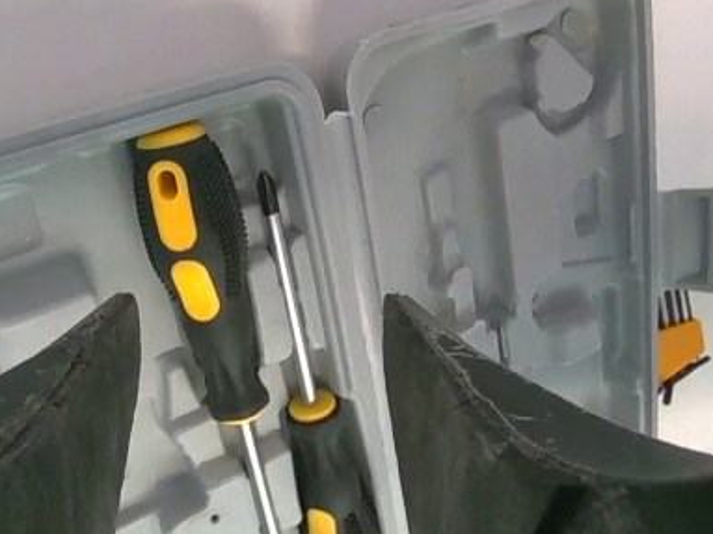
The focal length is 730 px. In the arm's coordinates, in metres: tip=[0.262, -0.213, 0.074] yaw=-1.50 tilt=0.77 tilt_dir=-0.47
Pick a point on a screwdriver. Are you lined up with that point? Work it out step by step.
Screwdriver: at (341, 525)
Where the gripper would land, going straight down: (193, 266)
Offset right in the picture ≈ 0.048 m
Offset up in the picture ≈ -0.094 m
Picture right, in the arm's axes = (cos(yaw), sin(yaw)) = (cos(-1.50), sin(-1.50)) = (0.071, -0.997)
Picture up, in the arm's axes = (-sin(yaw), cos(yaw)) = (0.997, 0.071)
Move = offset right × picture right + offset up × picture up = 0.048 × (0.071, -0.997) + (-0.094) × (0.997, 0.071) = (-0.090, -0.055) m
New position = tip + move = (0.262, -0.213) + (-0.090, -0.055) = (0.172, -0.268) m
Length of the move = √((-0.090)² + (-0.055)²) = 0.105 m
Lined up (within 0.02 m)? 0.105 ≥ 0.02, so no
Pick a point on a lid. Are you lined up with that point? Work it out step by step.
Lid: at (501, 116)
Where the gripper would land, going straight down: (193, 266)
Offset right in the picture ≈ 0.112 m
Offset up in the picture ≈ 0.032 m
Picture right, in the arm's axes = (cos(yaw), sin(yaw)) = (cos(-1.50), sin(-1.50)) = (0.071, -0.997)
Picture up, in the arm's axes = (-sin(yaw), cos(yaw)) = (0.997, 0.071)
Move = offset right × picture right + offset up × picture up = 0.112 × (0.071, -0.997) + 0.032 × (0.997, 0.071) = (0.040, -0.109) m
New position = tip + move = (0.262, -0.213) + (0.040, -0.109) = (0.302, -0.322) m
Length of the move = √(0.040² + (-0.109)²) = 0.116 m
Lined up (within 0.02 m)? 0.116 ≥ 0.02, so no
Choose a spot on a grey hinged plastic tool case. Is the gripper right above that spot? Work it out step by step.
Grey hinged plastic tool case: at (477, 185)
Where the gripper would land, going straight down: (193, 266)
Offset right in the picture ≈ 0.108 m
Offset up in the picture ≈ 0.008 m
Picture right, in the arm's axes = (cos(yaw), sin(yaw)) = (cos(-1.50), sin(-1.50)) = (0.071, -0.997)
Picture up, in the arm's axes = (-sin(yaw), cos(yaw)) = (0.997, 0.071)
Move = offset right × picture right + offset up × picture up = 0.108 × (0.071, -0.997) + 0.008 × (0.997, 0.071) = (0.016, -0.107) m
New position = tip + move = (0.262, -0.213) + (0.016, -0.107) = (0.278, -0.320) m
Length of the move = √(0.016² + (-0.107)²) = 0.108 m
Lined up (within 0.02 m)? 0.108 ≥ 0.02, so no
